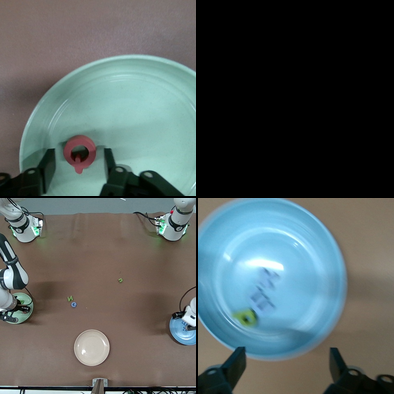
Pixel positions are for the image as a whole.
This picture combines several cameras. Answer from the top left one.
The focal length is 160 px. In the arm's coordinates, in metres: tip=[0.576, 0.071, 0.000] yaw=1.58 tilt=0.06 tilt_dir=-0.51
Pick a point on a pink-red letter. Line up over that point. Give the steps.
Pink-red letter: pixel (78, 152)
Where the gripper would land: (79, 156)
Error right in the picture: about 0.000 m
Error up in the picture: about 0.003 m
Picture right, in the arm's axes = (cos(yaw), sin(yaw)) = (cos(1.58), sin(1.58)) = (-0.009, 1.000)
Picture up, in the arm's axes = (-sin(yaw), cos(yaw)) = (-1.000, -0.009)
Move = error right * picture right + error up * picture up = 0.000 * (-0.009, 1.000) + 0.003 * (-1.000, -0.009) = (-0.003, 0.000) m
New position = tip + move = (0.576, 0.071) + (-0.003, 0.000) = (0.573, 0.071) m
Distance to move = sqrt((-0.003)^2 + 0.000^2) = 0.003 m
Lined up already (within 0.02 m)? 0.003 < 0.02, so yes
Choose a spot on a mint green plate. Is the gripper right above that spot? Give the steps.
Mint green plate: pixel (153, 123)
Where the gripper would land: (79, 156)
Error right in the picture: about 0.075 m
Error up in the picture: about 0.034 m
Picture right, in the arm's axes = (cos(yaw), sin(yaw)) = (cos(1.58), sin(1.58)) = (-0.009, 1.000)
Picture up, in the arm's axes = (-sin(yaw), cos(yaw)) = (-1.000, -0.009)
Move = error right * picture right + error up * picture up = 0.075 * (-0.009, 1.000) + 0.034 * (-1.000, -0.009) = (-0.035, 0.075) m
New position = tip + move = (0.576, 0.071) + (-0.035, 0.075) = (0.541, 0.146) m
Distance to move = sqrt((-0.035)^2 + 0.075^2) = 0.083 m
Lined up (within 0.02 m)? 0.083 >= 0.02, so no
